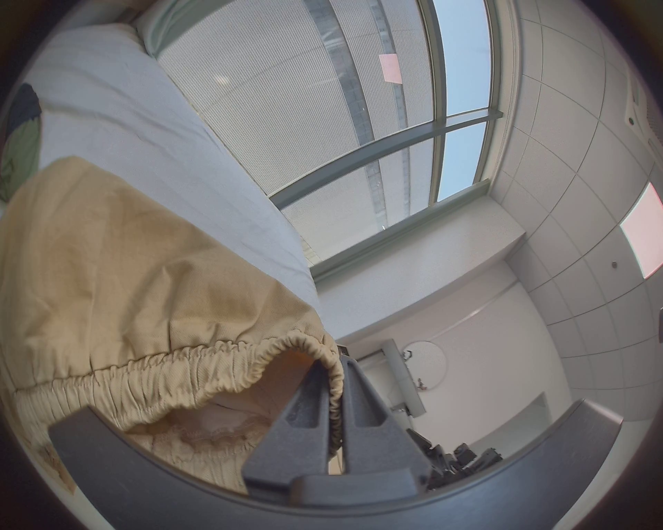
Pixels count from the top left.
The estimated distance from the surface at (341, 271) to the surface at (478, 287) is 2.10 m.
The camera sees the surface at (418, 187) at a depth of 1.80 m.
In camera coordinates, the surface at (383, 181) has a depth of 1.58 m.
